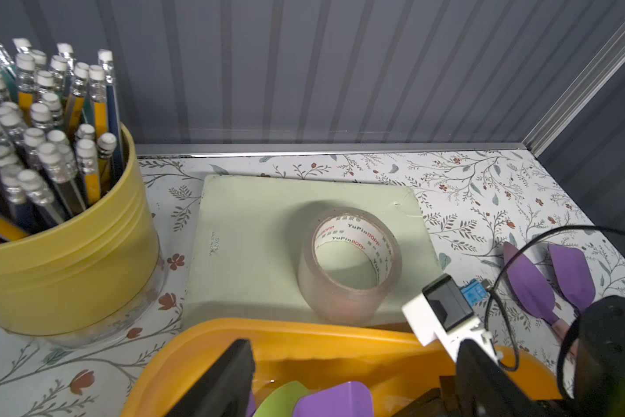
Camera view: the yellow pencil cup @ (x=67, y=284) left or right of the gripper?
left
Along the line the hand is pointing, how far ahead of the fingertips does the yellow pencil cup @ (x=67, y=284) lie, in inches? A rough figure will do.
3 inches
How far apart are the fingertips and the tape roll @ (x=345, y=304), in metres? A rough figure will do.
0.17 metres
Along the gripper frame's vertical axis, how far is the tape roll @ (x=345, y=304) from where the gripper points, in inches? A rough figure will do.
4 inches down
